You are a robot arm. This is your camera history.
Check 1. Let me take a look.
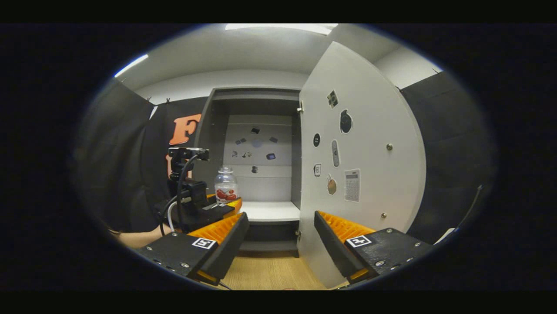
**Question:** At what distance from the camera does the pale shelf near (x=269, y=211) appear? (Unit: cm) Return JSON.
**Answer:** {"value_cm": 57.5}

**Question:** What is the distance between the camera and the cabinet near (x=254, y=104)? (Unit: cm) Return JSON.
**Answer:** {"value_cm": 60.7}

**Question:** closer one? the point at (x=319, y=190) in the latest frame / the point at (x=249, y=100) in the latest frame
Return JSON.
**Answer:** {"value": "point at (x=319, y=190) in the latest frame"}

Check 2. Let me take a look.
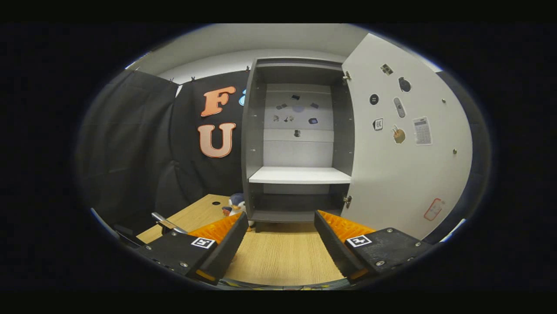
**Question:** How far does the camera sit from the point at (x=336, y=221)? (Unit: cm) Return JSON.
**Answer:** {"value_cm": 11.2}

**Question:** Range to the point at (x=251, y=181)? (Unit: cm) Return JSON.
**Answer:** {"value_cm": 48.8}

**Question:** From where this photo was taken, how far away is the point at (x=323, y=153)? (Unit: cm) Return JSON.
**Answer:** {"value_cm": 74.1}

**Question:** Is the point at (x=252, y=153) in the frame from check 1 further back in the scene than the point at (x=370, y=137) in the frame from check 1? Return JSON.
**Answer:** {"value": true}

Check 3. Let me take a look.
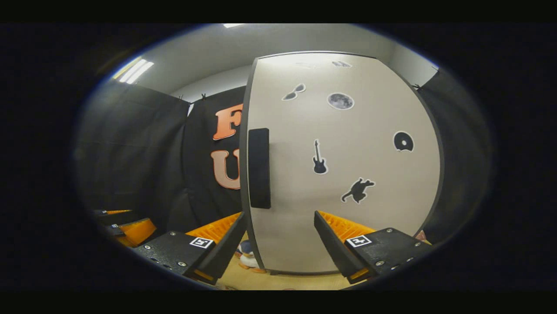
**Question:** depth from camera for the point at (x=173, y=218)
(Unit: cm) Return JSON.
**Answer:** {"value_cm": 69.2}

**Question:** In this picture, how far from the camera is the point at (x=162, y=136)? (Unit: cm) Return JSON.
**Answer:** {"value_cm": 72.7}

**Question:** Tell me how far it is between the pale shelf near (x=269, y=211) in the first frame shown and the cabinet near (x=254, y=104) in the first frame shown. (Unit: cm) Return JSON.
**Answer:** {"value_cm": 56.0}

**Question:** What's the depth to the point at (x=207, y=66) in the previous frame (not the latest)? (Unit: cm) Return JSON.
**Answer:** {"value_cm": 101.9}

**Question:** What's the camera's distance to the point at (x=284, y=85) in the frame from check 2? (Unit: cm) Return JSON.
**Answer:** {"value_cm": 69.8}

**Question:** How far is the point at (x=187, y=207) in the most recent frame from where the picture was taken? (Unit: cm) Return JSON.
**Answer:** {"value_cm": 72.6}

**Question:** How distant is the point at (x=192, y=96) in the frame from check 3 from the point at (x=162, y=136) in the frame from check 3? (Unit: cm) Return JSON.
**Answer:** {"value_cm": 137.0}

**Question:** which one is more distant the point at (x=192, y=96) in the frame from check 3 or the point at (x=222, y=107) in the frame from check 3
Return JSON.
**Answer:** {"value": "point at (x=192, y=96) in the frame from check 3"}

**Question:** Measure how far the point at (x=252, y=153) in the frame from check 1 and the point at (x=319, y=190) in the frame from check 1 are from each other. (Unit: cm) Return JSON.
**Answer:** {"value_cm": 53.1}

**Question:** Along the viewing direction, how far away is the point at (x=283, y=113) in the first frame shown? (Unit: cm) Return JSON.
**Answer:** {"value_cm": 74.3}

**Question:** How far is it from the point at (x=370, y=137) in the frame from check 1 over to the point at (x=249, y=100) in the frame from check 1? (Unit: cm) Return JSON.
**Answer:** {"value_cm": 53.0}

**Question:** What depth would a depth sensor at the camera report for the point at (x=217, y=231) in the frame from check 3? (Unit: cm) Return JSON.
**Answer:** {"value_cm": 9.5}

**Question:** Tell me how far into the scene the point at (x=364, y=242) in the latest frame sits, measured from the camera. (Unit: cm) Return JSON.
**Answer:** {"value_cm": 6.3}

